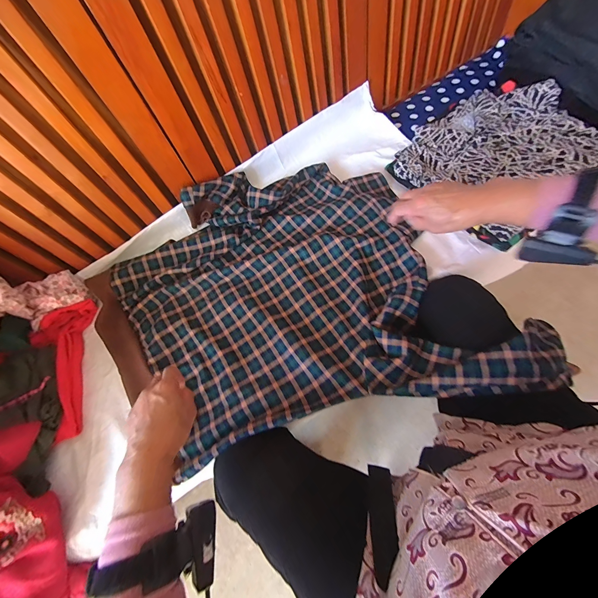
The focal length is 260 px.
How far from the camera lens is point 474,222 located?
34.0cm

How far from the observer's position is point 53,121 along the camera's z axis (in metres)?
0.41

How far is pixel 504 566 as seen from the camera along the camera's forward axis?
0.17 m

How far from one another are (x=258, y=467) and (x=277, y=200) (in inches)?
19.69

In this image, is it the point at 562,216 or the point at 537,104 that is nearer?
the point at 562,216

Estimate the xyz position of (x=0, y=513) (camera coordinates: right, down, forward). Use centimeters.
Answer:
(-41.3, 29.7, 35.8)

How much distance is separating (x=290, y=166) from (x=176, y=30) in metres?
0.32

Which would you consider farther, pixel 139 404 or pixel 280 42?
pixel 280 42

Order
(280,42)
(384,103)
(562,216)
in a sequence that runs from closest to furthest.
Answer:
1. (562,216)
2. (280,42)
3. (384,103)

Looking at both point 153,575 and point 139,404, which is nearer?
point 153,575

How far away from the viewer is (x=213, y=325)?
20.07 inches

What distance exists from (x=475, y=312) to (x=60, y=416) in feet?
2.39

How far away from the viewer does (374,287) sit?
500 millimetres

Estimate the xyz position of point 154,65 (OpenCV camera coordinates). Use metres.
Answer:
(-0.238, -0.384, 0.426)

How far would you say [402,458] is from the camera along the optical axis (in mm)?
719

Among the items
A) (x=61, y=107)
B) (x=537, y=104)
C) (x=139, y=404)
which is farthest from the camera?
(x=537, y=104)

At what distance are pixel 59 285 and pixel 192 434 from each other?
1.386ft

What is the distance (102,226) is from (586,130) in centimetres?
100.6

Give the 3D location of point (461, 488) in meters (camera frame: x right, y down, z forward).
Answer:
(0.142, 0.166, 0.226)

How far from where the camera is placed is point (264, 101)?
1.801ft

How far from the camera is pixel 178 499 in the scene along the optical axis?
698 millimetres

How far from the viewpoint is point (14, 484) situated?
0.39 m

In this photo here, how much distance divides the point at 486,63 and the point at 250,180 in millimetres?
739
